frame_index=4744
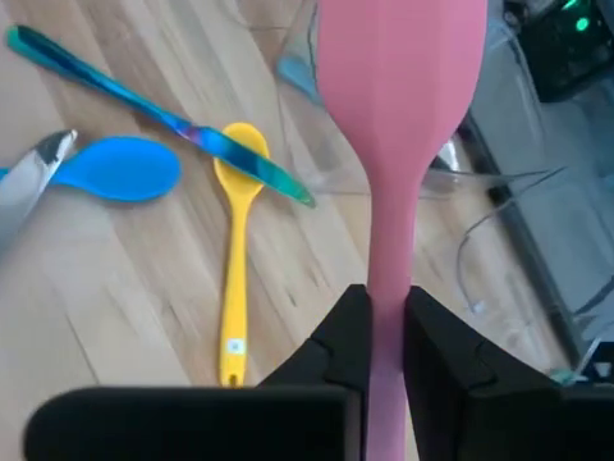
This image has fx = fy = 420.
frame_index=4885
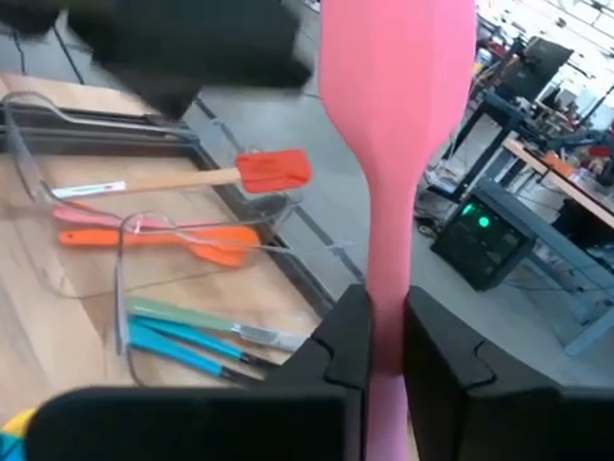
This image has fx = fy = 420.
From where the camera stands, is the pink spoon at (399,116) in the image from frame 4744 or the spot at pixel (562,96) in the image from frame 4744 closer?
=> The pink spoon at (399,116) in the image from frame 4744.
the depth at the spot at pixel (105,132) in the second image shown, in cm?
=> Depth: 56.4 centimeters.
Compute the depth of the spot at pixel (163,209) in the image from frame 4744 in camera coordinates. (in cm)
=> Estimated at 30.3 centimeters.
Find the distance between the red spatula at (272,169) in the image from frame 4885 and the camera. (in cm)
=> 49.0 centimeters from the camera.
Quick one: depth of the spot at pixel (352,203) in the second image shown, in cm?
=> It's about 281.6 centimeters away.
